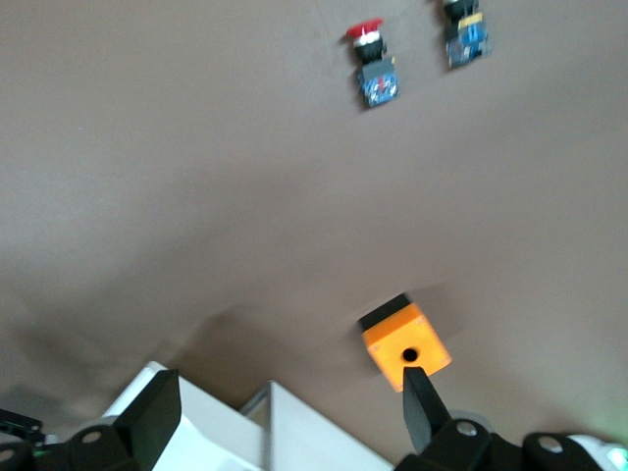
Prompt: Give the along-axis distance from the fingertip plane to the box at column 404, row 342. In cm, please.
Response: 26.4

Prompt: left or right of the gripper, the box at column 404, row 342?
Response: right

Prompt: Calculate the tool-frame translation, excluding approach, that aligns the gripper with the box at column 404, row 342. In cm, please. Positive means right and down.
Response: 11.5, 9.4

